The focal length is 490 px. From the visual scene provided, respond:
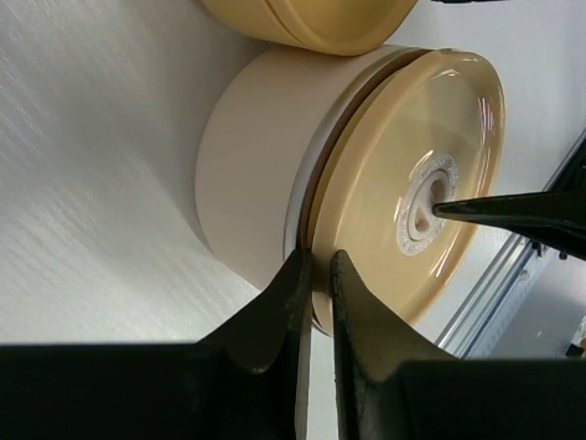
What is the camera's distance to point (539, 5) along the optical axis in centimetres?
35.4

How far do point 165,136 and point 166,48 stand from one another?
31mm

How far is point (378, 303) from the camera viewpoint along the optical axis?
0.332 feet

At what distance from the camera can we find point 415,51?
15.8cm

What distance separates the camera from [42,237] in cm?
16.2

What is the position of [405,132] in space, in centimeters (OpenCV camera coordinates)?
(3.7, -2.9, 15.7)

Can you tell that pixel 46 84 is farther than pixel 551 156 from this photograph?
No

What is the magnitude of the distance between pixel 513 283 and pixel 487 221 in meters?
0.406

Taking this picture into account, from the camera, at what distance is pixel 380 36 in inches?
6.53

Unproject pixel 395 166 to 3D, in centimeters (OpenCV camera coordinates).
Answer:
(3.5, -1.8, 16.1)

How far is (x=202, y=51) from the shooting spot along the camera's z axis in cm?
17.7

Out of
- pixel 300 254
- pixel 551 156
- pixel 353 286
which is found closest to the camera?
pixel 353 286

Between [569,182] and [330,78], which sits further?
[569,182]

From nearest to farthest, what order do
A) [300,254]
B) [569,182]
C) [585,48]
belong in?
[300,254] → [585,48] → [569,182]

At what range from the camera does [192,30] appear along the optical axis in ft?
0.562

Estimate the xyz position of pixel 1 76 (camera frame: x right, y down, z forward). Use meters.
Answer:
(-0.082, -0.041, 0.138)

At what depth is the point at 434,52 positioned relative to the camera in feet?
0.499

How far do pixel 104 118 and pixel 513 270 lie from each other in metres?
0.482

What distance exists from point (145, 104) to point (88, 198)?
0.124ft

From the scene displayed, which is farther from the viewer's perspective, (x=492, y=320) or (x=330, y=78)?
(x=492, y=320)

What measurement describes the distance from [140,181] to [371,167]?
0.278 ft

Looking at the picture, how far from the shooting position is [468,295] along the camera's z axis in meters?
0.455

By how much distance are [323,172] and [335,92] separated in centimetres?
2.7
